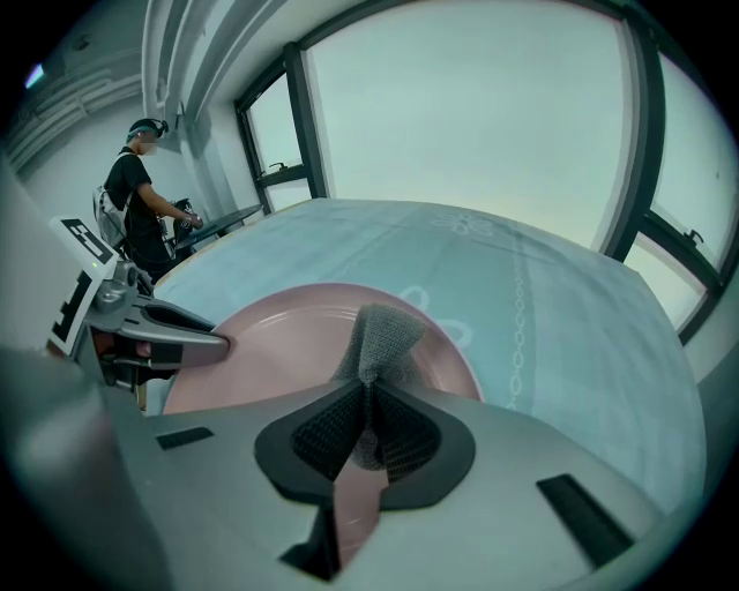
Q: Distance of pixel (409, 416) from the lens?
A: 7.0 cm
Q: Estimate depth: pixel (291, 202).
A: 145.0 cm
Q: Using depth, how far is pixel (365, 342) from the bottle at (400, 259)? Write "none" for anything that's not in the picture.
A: none
Q: How far away does the grey cloth sit from the point where this was shot? Write "none" for anything that's not in the picture.
A: 10.7 cm
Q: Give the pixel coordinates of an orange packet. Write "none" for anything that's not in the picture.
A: none
